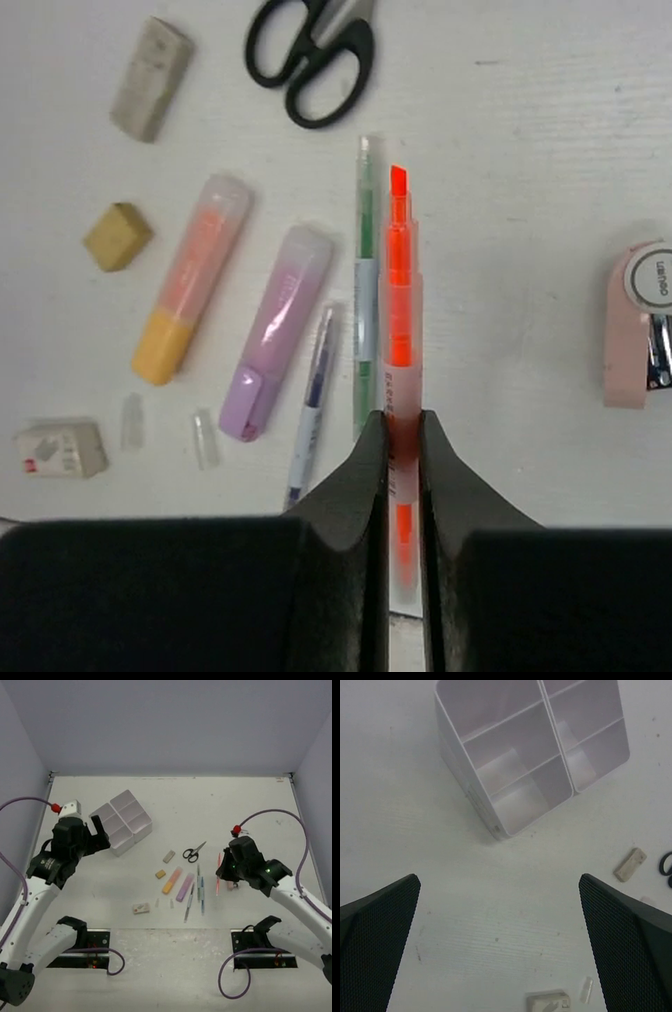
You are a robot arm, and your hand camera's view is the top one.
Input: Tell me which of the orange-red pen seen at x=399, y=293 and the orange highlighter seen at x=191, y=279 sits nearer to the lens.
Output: The orange-red pen.
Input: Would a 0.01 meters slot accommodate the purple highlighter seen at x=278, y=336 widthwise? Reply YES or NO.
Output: NO.
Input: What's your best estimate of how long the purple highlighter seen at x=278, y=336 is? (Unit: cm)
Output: 11.5 centimeters.
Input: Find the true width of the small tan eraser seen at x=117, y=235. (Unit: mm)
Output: 25 millimeters.
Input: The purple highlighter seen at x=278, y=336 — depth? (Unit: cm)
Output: 26.7 centimeters.
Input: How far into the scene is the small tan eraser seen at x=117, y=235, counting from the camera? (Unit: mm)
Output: 282 millimeters.
